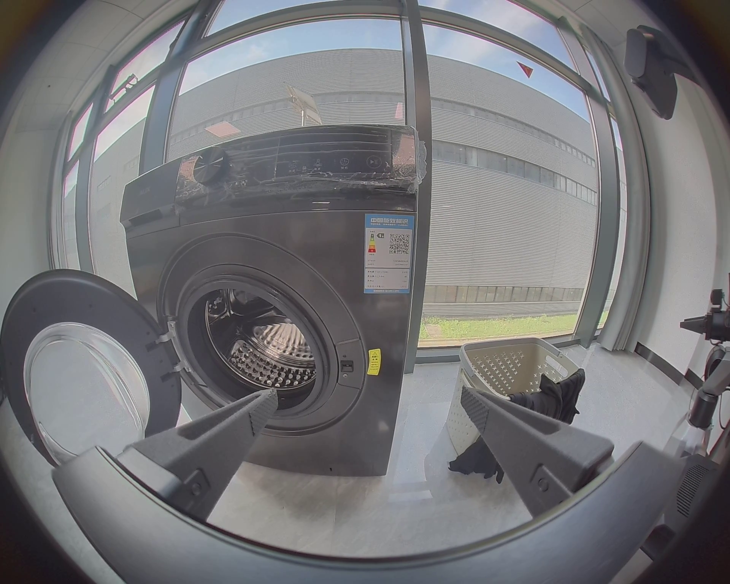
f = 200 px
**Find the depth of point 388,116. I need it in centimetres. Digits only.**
73.2

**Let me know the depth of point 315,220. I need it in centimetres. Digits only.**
25.5

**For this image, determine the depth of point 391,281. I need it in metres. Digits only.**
0.283

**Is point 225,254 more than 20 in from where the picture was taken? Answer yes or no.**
No

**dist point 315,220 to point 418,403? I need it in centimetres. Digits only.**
85.0

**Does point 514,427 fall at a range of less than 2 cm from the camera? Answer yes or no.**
No

